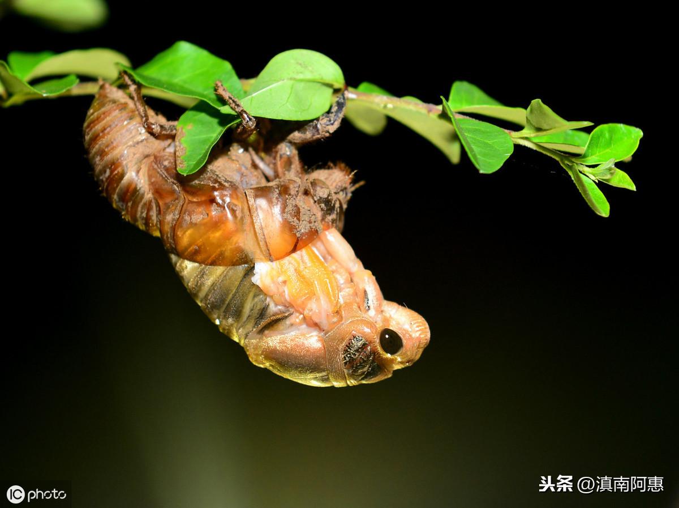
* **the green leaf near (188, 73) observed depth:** 9.3 centimeters
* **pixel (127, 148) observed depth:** 9.7 centimeters
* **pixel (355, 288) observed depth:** 9.9 centimeters
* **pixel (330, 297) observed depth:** 9.7 centimeters
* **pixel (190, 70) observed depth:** 9.4 centimeters
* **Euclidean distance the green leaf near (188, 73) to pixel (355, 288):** 3.3 centimeters
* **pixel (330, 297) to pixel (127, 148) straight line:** 3.1 centimeters
